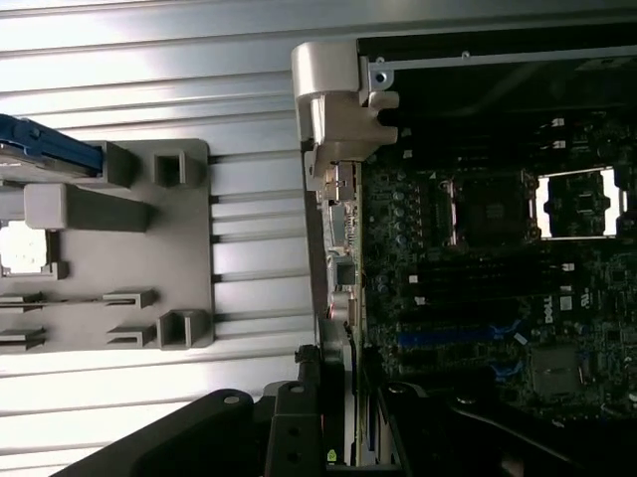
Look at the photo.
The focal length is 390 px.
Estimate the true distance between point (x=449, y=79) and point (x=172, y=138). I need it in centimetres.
26.8 centimetres

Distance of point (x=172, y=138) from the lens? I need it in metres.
0.391 metres

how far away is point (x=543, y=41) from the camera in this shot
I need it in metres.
0.225 metres

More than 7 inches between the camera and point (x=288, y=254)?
yes

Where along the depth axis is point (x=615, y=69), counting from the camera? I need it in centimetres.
27.6 centimetres

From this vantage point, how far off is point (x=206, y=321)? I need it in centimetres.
38.8 centimetres

